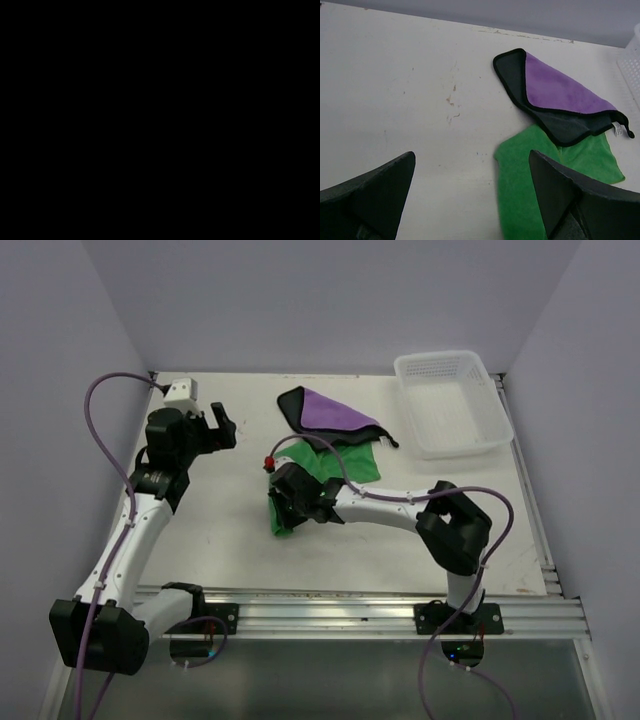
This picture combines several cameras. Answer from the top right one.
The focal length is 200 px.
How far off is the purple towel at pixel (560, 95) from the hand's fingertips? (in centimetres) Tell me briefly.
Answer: Around 38.7 centimeters to the purple towel at pixel (560, 95).
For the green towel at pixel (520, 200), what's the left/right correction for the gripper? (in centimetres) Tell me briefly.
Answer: Probably 8.0 centimeters to the right.
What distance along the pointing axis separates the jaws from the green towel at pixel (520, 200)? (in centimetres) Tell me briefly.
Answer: 5.5 centimeters or so.
